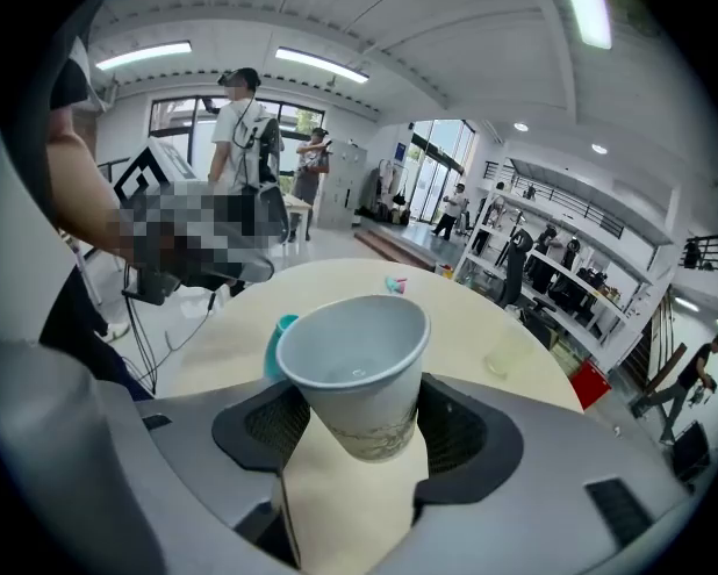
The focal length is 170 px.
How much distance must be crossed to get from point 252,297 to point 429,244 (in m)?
3.776

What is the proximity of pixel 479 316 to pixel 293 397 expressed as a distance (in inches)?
24.55

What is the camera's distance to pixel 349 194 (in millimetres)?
3617

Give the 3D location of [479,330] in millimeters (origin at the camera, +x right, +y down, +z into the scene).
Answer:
(357, 127, 450)

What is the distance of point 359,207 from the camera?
4.395 m

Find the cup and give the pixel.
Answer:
[357, 379]

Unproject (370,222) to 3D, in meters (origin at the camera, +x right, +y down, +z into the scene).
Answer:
(0.269, -1.603, 4.155)

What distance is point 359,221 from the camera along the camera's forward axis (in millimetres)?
4453

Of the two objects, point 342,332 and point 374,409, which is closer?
point 374,409

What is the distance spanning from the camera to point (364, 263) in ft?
2.190

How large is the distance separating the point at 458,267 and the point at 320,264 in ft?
6.209

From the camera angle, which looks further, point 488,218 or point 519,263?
point 488,218

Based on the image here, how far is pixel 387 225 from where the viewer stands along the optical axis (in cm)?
410.2

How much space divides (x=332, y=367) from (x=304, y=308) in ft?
1.002

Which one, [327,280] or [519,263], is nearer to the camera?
[327,280]

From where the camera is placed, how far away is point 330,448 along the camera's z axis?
168 millimetres

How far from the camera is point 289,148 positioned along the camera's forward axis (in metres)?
2.983

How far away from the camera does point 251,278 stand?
0.175m
